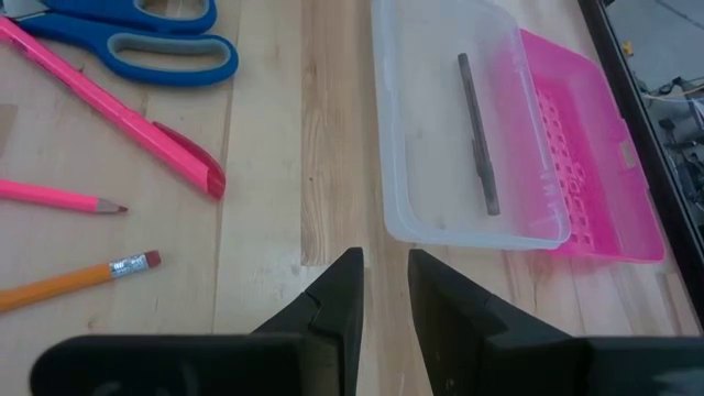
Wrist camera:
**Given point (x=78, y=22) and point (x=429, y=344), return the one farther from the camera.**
point (x=78, y=22)

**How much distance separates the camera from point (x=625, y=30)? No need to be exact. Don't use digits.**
two hundred eighty-two centimetres

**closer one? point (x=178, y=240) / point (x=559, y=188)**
point (x=178, y=240)

